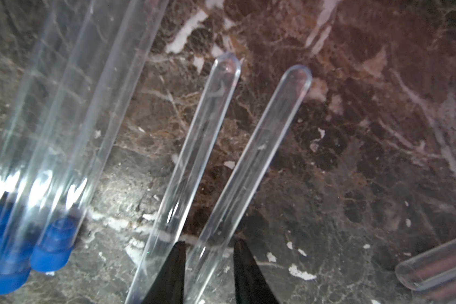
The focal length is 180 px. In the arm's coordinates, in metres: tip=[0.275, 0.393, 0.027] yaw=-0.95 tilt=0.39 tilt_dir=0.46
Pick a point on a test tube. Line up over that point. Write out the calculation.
Test tube: at (205, 257)
Where the gripper would land: (207, 239)
Gap right in the image ≈ -0.001 m
Gap up in the image ≈ -0.010 m
Image right, in the arm's axes = (cos(yaw), sin(yaw)) = (cos(-0.95), sin(-0.95)) = (0.582, -0.813)
Image up, in the arm's axes = (-sin(yaw), cos(yaw)) = (0.813, 0.582)
Move = gap right × image right + gap up × image up = -0.001 × (0.582, -0.813) + (-0.010) × (0.813, 0.582) = (-0.009, -0.005) m
Target = tip + move = (0.275, 0.393) + (-0.009, -0.005) = (0.266, 0.388) m
Length of the move = √((-0.009)² + (-0.005)²) = 0.010 m
Lined up before moving (within 0.02 m)? 0.010 < 0.02, so yes
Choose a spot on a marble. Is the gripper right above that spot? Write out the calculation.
Marble: at (362, 195)
Where the gripper would land: (207, 239)
Gap right in the image ≈ 0.093 m
Gap up in the image ≈ 0.023 m
Image right, in the arm's axes = (cos(yaw), sin(yaw)) = (cos(-0.95), sin(-0.95)) = (0.582, -0.813)
Image up, in the arm's axes = (-sin(yaw), cos(yaw)) = (0.813, 0.582)
Move = gap right × image right + gap up × image up = 0.093 × (0.582, -0.813) + 0.023 × (0.813, 0.582) = (0.073, -0.062) m
Target = tip + move = (0.275, 0.393) + (0.073, -0.062) = (0.348, 0.331) m
Length of the move = √(0.073² + (-0.062)²) = 0.096 m
Lined up (within 0.02 m)? 0.096 ≥ 0.02, so no
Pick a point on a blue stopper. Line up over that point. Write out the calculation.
Blue stopper: at (51, 253)
Where the gripper would land: (207, 239)
Gap right in the image ≈ -0.074 m
Gap up in the image ≈ 0.003 m
Image right, in the arm's axes = (cos(yaw), sin(yaw)) = (cos(-0.95), sin(-0.95)) = (0.582, -0.813)
Image up, in the arm's axes = (-sin(yaw), cos(yaw)) = (0.813, 0.582)
Move = gap right × image right + gap up × image up = -0.074 × (0.582, -0.813) + 0.003 × (0.813, 0.582) = (-0.041, 0.062) m
Target = tip + move = (0.275, 0.393) + (-0.041, 0.062) = (0.234, 0.455) m
Length of the move = √((-0.041)² + 0.062²) = 0.074 m
Lined up before moving (within 0.02 m)? 0.074 ≥ 0.02, so no
